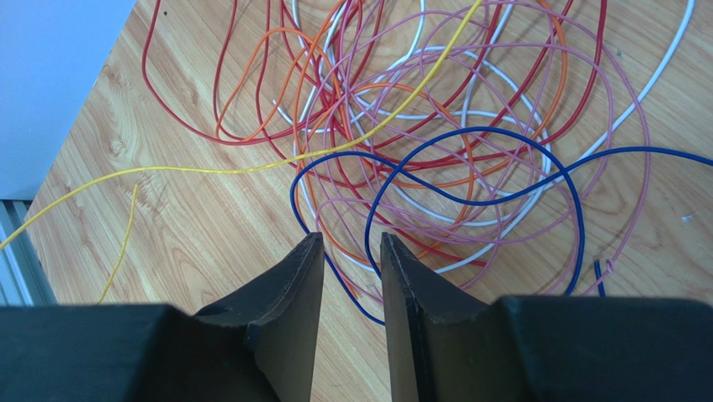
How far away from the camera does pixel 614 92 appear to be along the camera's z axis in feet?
0.48

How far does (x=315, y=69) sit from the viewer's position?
199 mm

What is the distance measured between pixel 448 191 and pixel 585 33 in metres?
0.09

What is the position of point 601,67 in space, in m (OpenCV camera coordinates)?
(0.103, -0.054, 0.148)

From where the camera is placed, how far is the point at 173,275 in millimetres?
268

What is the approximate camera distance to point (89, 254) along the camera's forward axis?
0.32 m

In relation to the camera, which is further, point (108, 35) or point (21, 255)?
point (21, 255)

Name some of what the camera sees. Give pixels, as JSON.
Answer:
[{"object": "blue wire", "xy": [489, 201]}]

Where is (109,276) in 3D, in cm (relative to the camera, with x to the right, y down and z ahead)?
(-20.8, 6.7, 30.6)

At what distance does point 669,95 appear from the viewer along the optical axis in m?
0.14

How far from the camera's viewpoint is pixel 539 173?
0.15m

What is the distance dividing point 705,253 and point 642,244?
0.02 m

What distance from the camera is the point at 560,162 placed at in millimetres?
154

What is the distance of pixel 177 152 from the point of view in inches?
10.53

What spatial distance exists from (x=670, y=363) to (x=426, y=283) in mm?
61

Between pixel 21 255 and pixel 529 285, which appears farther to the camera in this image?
pixel 21 255

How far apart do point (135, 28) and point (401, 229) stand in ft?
0.92

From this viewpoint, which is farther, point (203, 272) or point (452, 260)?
point (203, 272)
